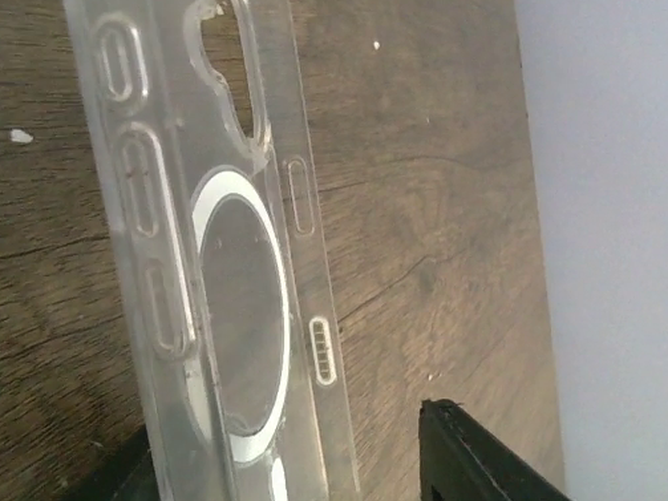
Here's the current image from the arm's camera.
In the gripper's frame of reference, is the case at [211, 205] up or down from the jaws' axis, and how much? Tell me briefly.
3.2 cm up.
